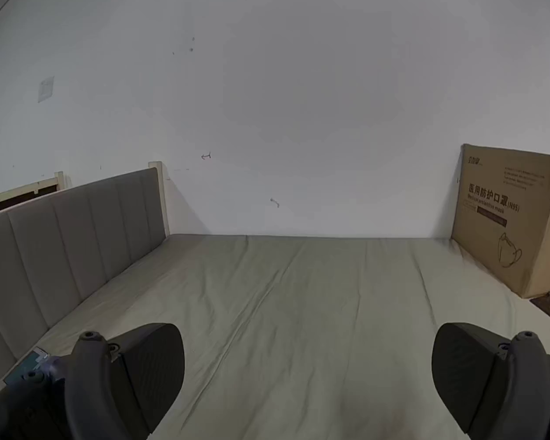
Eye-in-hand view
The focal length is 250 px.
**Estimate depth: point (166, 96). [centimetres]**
about 107.3 centimetres

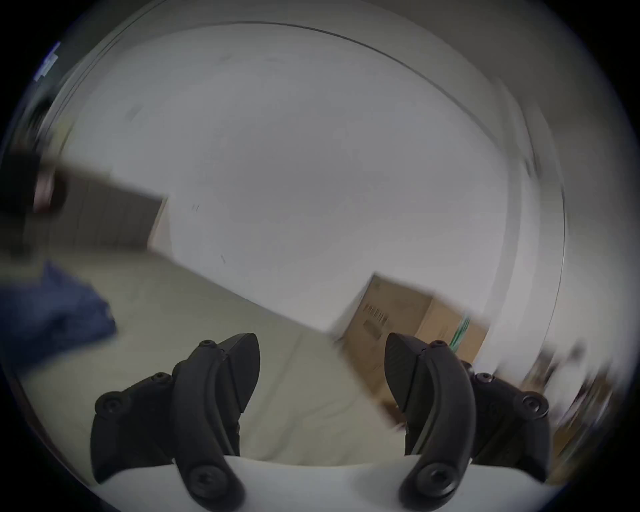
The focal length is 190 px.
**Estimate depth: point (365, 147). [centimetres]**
about 115.3 centimetres

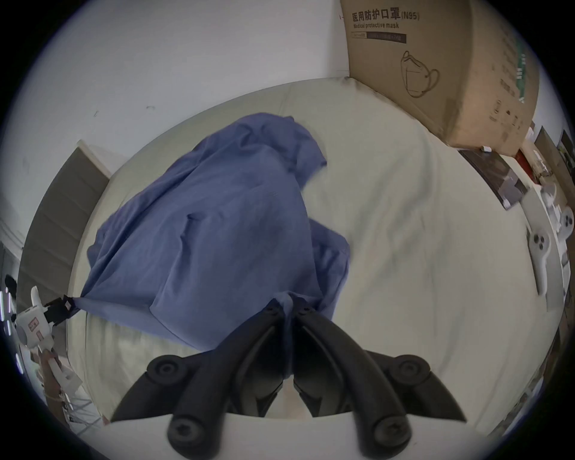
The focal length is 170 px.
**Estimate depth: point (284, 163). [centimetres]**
about 24.2 centimetres

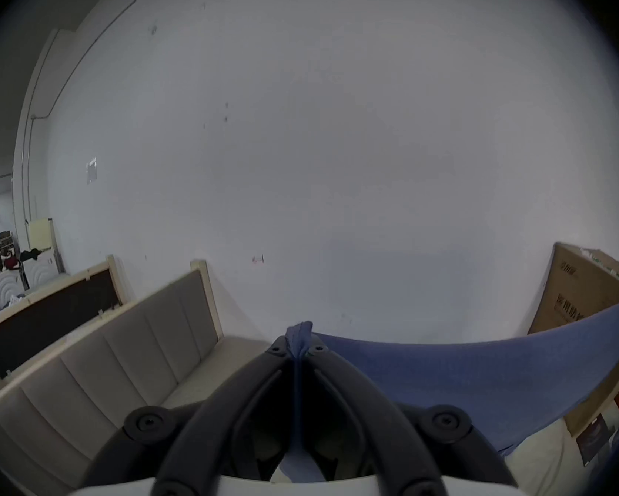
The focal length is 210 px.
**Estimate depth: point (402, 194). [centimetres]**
about 58.5 centimetres

